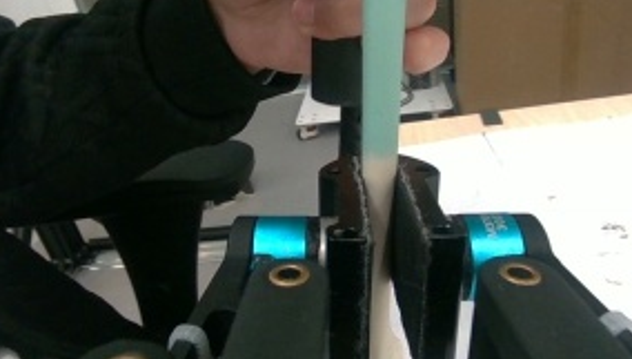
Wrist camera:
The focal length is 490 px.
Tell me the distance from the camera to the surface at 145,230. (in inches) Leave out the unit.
17.4
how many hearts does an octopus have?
three
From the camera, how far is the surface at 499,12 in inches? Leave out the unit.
65.2
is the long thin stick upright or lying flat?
It's upright, standing between the gripper's jaws.
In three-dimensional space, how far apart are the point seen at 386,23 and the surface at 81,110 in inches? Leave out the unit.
10.2
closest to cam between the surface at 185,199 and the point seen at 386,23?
point seen at 386,23
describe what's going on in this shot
A black gripper with bright blue parts has its jaws on either side of a thin stick that is pale green on top and beige below. A person's hand in a dark sleeve is just behind it. In the background there's a black chair, a grey floor and a brown cardboard-like surface.
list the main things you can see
gripper jaws, two-tone stick, hand, dark sleeve, brown cardboard-like panel, black chair
